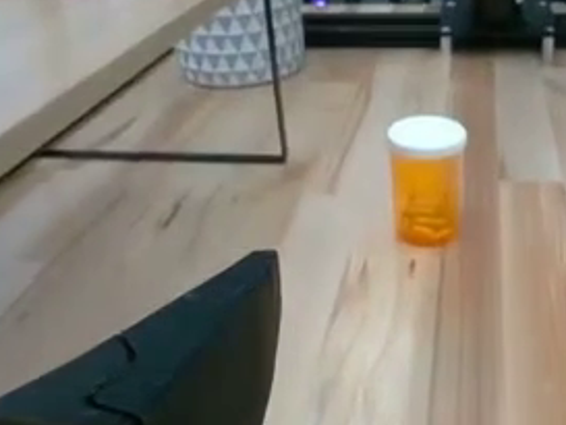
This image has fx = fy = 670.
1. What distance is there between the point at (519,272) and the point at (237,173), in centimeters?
About 22.2 cm, straight-line.
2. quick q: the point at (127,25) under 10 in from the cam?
No
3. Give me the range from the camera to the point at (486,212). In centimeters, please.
Roughly 41.6 cm.
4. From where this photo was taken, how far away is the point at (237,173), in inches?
That's 19.6 in.
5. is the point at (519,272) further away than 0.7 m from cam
No
